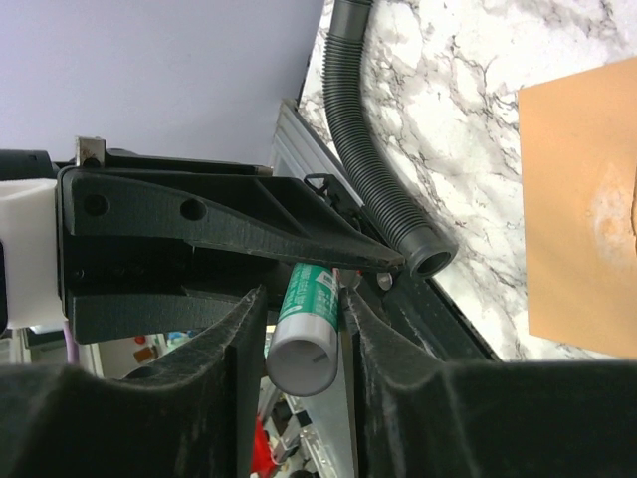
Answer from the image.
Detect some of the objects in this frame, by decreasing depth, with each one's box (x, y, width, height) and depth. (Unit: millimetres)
black corrugated hose: [323, 0, 134, 277]; 403 mm
brown cardboard sheet: [519, 59, 118, 299]; 298 mm

